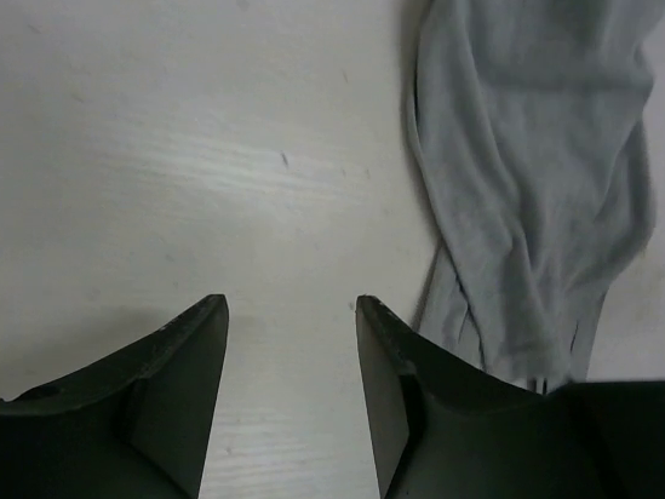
1. What's the z-distance of the surface at 246,154 from the camera?
Options: 33 centimeters | 19 centimeters
19 centimeters
2. What's the depth to the surface at 82,231?
Options: 9 centimeters | 16 centimeters
16 centimeters
3. how far away is the surface at 171,29 from the camera in this shot
Options: 12 centimeters | 17 centimeters
17 centimeters
